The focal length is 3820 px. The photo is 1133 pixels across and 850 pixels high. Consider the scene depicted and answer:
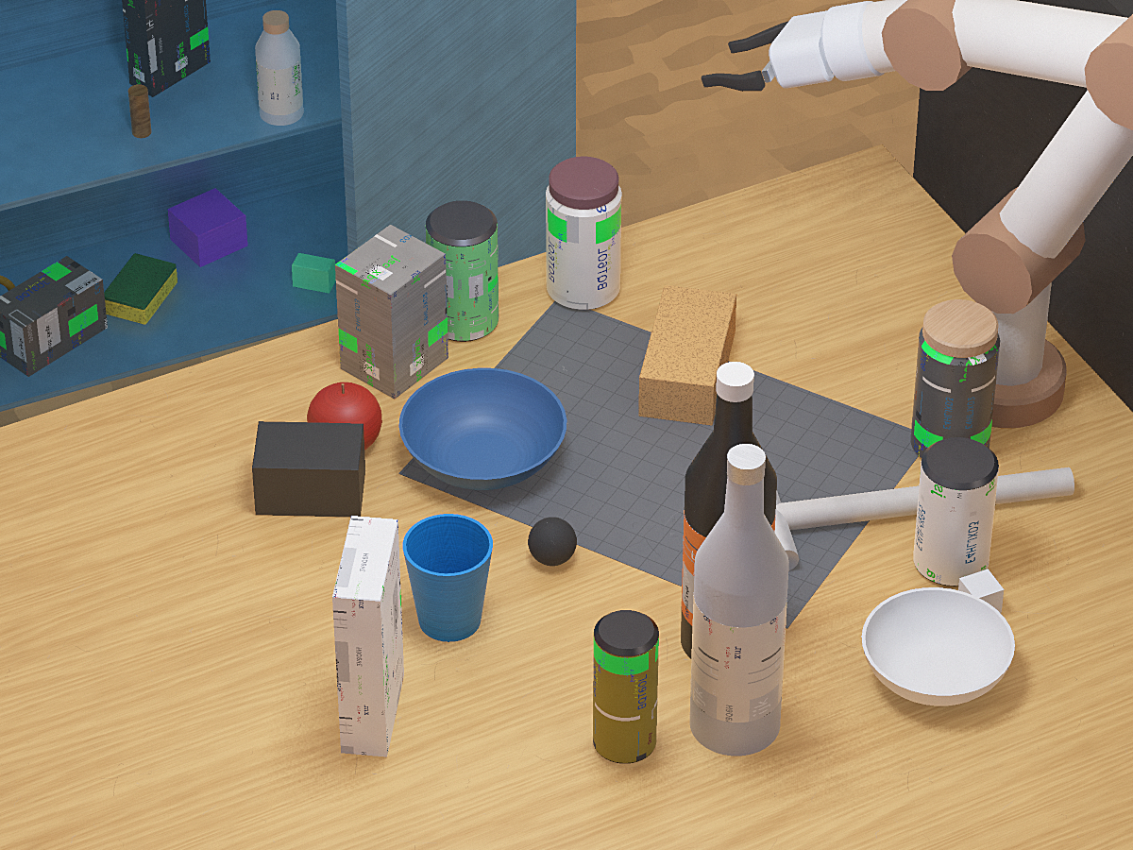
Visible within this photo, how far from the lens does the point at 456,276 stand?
138.18 inches

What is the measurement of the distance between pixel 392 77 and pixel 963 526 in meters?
1.20

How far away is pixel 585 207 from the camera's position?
351.5cm

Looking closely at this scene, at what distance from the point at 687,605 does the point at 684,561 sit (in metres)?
0.04

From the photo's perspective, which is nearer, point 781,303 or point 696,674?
point 696,674

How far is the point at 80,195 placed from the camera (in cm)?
473.4

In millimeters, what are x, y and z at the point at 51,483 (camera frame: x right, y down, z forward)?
(-461, 52, 3422)

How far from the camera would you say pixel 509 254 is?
4.63 metres

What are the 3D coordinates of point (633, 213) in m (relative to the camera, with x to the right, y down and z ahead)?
(0.085, -0.268, 4.855)

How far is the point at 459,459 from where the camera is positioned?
135.38 inches

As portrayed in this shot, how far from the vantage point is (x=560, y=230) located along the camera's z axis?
3.54 metres

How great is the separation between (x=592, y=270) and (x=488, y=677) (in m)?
0.49

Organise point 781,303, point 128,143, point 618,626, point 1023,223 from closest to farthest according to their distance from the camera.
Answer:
point 618,626 → point 1023,223 → point 781,303 → point 128,143

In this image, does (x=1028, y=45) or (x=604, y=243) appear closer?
(x=1028, y=45)

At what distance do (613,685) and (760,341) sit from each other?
1.860 feet

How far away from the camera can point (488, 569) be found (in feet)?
10.63

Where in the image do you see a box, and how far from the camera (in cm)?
(309, 468), 335.1 cm

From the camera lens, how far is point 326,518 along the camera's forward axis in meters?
3.39

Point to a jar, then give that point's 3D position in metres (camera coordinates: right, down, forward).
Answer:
[955,374], at (0.341, -0.044, 3.355)
